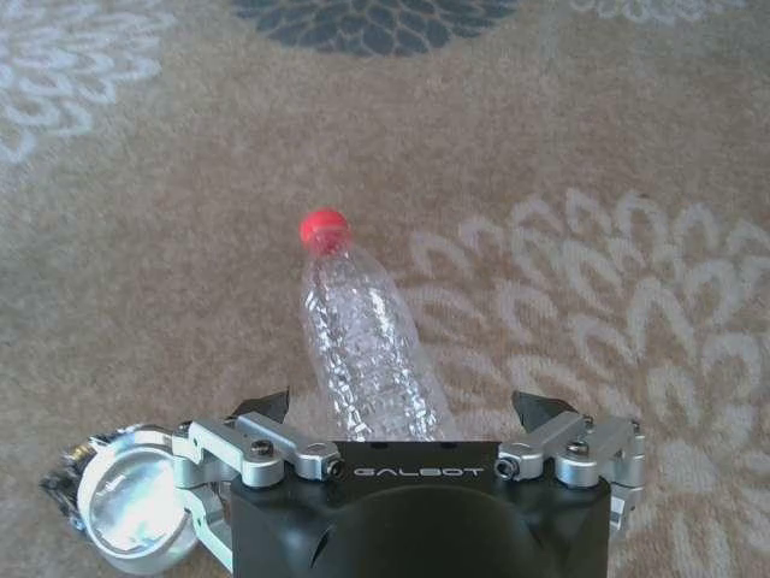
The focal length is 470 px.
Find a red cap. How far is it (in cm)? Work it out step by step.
Location: (325, 229)
Opposite edges: (302, 241), (346, 219)
Apparent size = sqrt((346 - 302)^2 + (241 - 219)^2) = 49 px
Real size: about 3.2 cm
Depth = focal length * real size / apparent size = 470 * 3.2 / 49 = 30.7 cm
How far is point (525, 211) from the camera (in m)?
0.371
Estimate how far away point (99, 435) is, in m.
0.251
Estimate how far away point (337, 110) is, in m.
0.437
